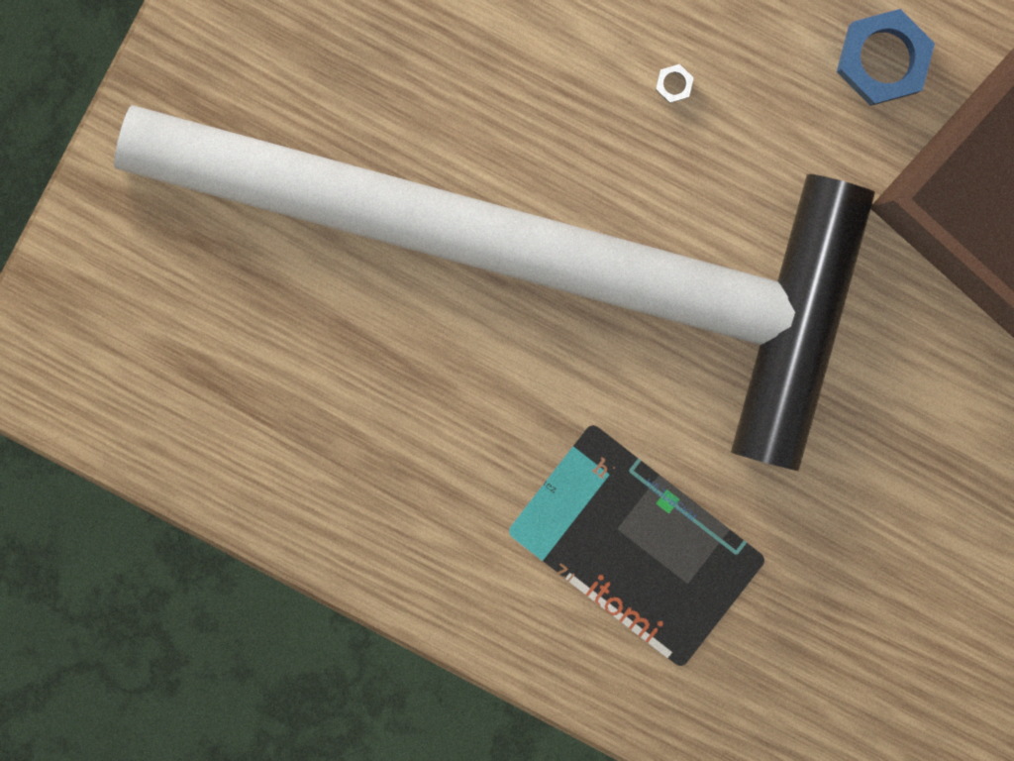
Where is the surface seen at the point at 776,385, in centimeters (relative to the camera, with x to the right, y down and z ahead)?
(10.2, 0.2, 116.7)

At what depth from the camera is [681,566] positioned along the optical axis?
1.19m

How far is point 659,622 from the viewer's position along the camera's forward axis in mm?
1193

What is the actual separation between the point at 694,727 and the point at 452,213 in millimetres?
220

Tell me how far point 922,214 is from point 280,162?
24.2cm

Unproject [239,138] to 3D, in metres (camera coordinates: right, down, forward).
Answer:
(-0.101, -0.092, 1.171)

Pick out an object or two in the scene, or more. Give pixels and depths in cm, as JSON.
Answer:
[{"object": "nut", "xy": [913, 44], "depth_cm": 117.3}]

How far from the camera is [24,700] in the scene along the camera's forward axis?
6.310 ft

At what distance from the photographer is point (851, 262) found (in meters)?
1.17

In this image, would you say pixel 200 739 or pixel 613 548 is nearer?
pixel 613 548

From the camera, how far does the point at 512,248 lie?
3.825 ft

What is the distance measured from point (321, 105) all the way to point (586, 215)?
0.362ft

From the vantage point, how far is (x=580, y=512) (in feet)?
3.91

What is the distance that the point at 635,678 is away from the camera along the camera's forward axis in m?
1.19

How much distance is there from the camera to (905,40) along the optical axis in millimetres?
1182

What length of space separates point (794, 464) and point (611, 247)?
0.11 m

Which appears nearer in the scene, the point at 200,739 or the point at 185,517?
the point at 185,517
